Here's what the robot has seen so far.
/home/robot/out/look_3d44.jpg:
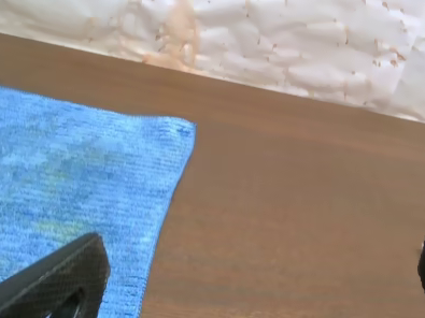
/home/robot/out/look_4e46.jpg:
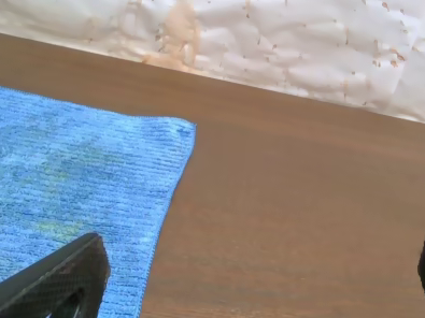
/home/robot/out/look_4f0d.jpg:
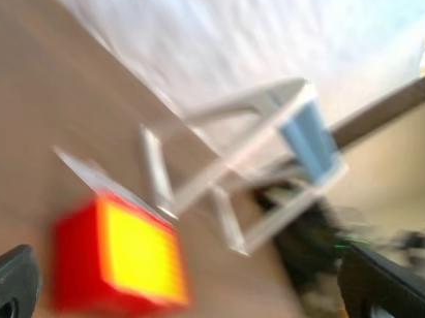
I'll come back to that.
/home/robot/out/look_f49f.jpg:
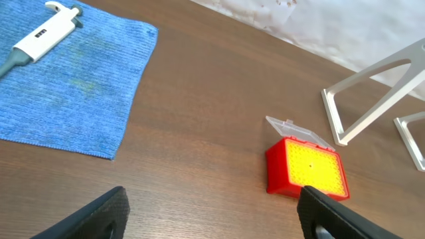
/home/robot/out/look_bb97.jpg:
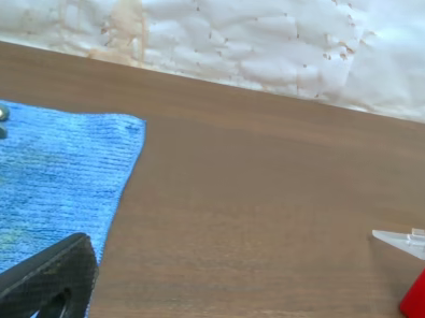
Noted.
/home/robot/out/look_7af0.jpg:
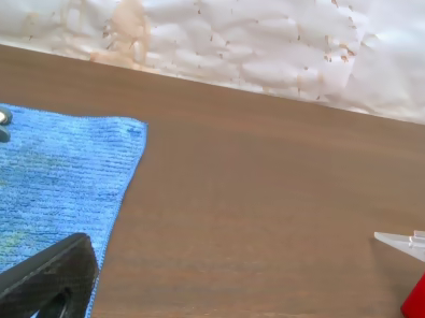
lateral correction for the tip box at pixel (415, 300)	right
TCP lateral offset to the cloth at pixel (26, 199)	8.3 in to the left
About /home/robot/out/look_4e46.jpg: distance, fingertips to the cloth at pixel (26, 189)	11.6 in
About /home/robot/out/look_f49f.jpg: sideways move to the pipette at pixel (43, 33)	11.0 in to the left
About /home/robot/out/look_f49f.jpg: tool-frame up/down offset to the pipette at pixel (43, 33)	1.8 in up
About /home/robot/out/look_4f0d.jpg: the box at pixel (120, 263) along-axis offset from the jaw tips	4.8 in
